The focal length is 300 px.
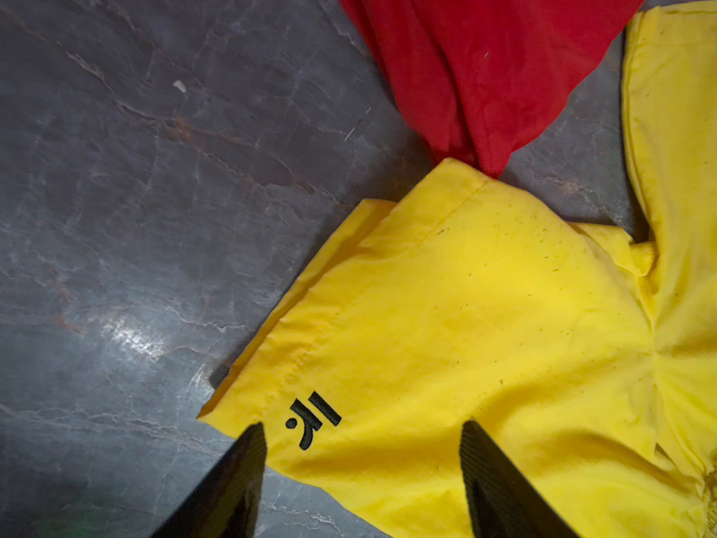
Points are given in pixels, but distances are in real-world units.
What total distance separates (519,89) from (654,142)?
18.2 cm

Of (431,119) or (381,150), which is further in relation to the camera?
(381,150)

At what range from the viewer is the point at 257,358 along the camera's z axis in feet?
0.532

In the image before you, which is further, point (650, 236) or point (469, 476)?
point (650, 236)

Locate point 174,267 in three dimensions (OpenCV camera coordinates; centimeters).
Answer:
(-9.5, -0.1, 15.7)

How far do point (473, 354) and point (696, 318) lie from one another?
263mm

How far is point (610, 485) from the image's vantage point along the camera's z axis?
0.873 ft

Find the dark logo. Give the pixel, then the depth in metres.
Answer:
(312, 418), 0.181 metres

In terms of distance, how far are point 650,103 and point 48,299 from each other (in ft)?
1.427

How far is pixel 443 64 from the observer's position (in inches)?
6.10

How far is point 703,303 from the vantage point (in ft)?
0.969

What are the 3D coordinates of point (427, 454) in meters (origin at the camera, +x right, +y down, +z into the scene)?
(0.049, 0.121, 0.212)

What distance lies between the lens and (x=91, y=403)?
0.500 feet

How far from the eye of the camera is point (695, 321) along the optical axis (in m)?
0.292

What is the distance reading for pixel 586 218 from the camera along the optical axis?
253 millimetres

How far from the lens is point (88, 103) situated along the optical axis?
0.456 ft

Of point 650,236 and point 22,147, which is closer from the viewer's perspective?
point 22,147

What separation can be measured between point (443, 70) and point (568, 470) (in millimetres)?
294
